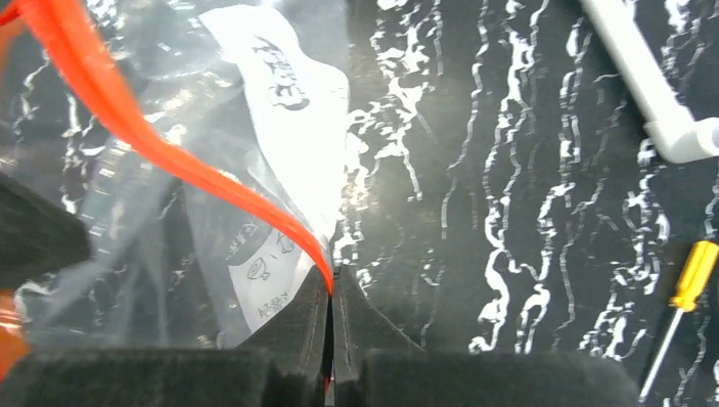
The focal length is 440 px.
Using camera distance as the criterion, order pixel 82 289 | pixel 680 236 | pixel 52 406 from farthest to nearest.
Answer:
pixel 680 236, pixel 82 289, pixel 52 406

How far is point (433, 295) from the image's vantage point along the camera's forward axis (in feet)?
1.215

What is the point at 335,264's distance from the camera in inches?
13.87

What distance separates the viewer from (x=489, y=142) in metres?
0.396

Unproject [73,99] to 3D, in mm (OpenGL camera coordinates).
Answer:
(-209, 76, -313)

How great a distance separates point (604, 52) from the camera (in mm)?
436

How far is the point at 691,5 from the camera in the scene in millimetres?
468

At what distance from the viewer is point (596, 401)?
33 mm

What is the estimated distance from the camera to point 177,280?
323 millimetres

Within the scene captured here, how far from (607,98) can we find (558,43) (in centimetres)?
7.0

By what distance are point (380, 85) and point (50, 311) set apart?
30.3 cm

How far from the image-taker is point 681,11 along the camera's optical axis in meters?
0.465

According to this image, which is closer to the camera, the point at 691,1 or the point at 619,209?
the point at 619,209

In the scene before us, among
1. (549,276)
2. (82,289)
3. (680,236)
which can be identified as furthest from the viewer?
(680,236)

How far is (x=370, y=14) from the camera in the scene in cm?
37.8

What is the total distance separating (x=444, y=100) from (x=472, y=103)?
0.026 metres

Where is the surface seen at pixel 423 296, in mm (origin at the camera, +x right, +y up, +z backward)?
(53, -77, -368)

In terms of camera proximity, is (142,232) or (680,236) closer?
(142,232)

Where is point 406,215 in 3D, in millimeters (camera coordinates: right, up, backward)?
(38, -10, -370)

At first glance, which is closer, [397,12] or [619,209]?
[397,12]

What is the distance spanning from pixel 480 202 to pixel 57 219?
1.071 feet

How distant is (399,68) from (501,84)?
96 mm

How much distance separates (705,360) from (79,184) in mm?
574
